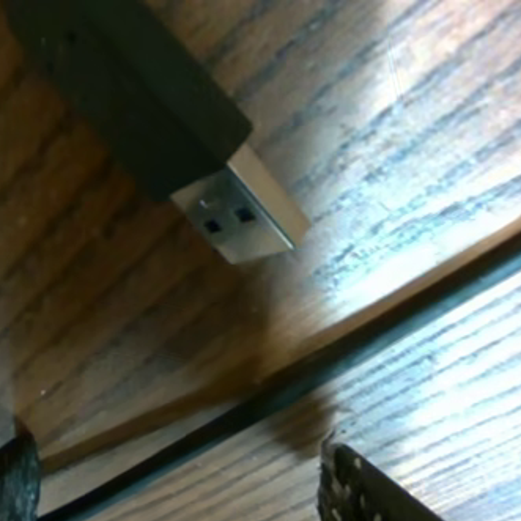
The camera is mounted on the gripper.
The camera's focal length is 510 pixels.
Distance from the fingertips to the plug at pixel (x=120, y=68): 7.0 centimetres.
